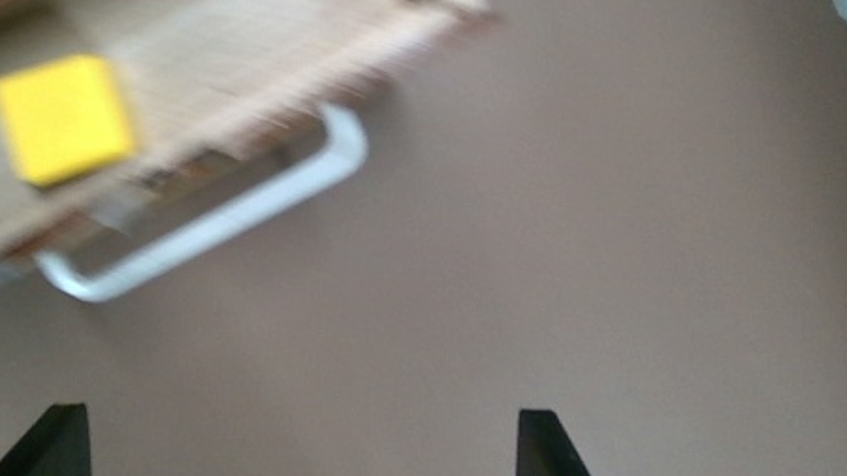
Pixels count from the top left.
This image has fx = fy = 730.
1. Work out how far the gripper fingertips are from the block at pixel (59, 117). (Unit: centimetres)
Around 21.3 centimetres, I'd say.
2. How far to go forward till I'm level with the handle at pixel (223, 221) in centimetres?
Around 20.6 centimetres to go.
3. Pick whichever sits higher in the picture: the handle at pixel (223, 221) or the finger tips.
In the picture, the handle at pixel (223, 221) appears higher than the finger tips.
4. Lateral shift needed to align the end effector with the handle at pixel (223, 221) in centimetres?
5.6 centimetres left or so.
